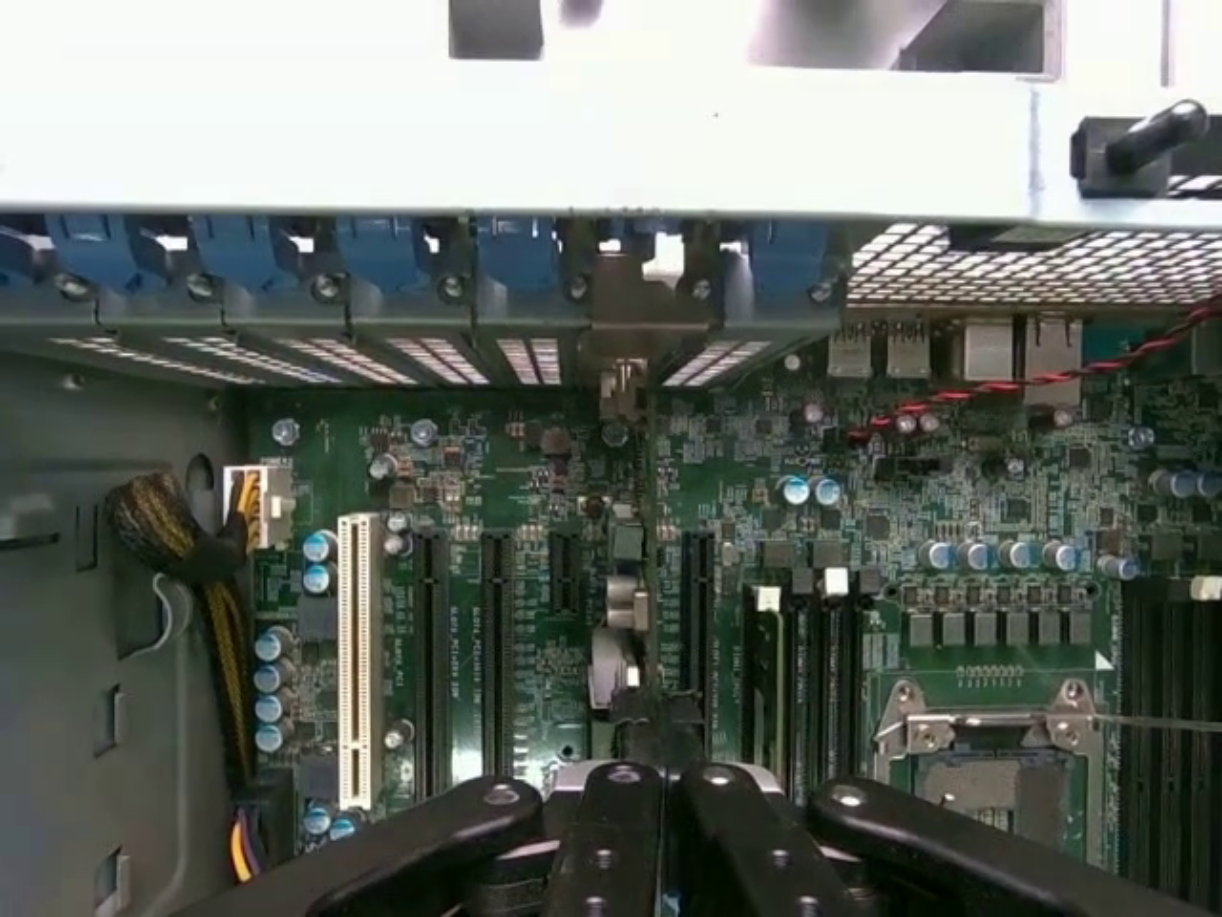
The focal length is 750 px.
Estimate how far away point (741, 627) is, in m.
0.235
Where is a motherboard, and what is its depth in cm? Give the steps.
Pixel: (884, 602)
Edge pixels: (252, 583), (1123, 604)
Apparent size = √((1123 − 252)² + (604 − 583)²) = 871 px
Real size ≈ 27.6 cm
Distance = focal length × real size ÷ apparent size = 750 × 27.6 ÷ 871 = 23.8 cm
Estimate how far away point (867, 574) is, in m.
0.218
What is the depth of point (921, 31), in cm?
23.9
